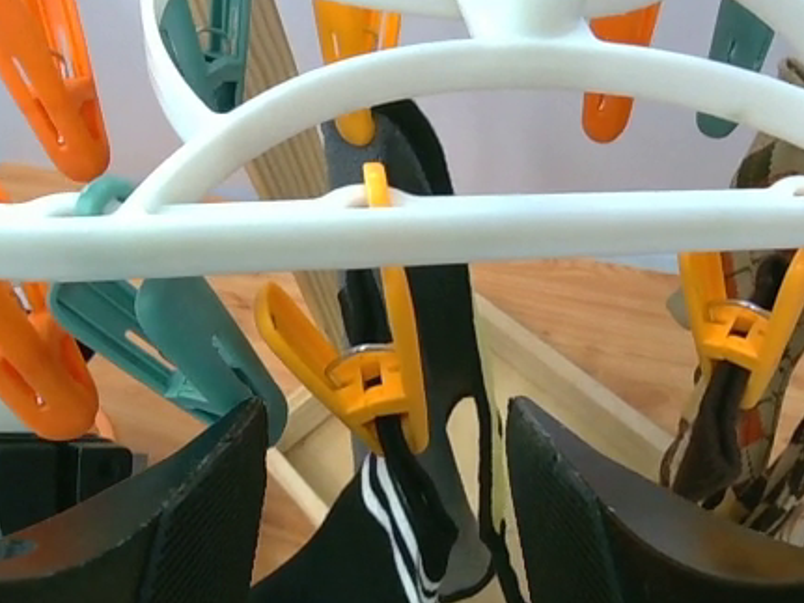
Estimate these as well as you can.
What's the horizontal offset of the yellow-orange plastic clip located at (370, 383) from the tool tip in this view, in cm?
left by 0.4 cm
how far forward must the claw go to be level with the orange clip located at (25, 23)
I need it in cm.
about 9.1 cm
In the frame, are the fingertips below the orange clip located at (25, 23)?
yes
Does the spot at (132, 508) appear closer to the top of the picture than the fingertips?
no
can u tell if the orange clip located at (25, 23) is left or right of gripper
left
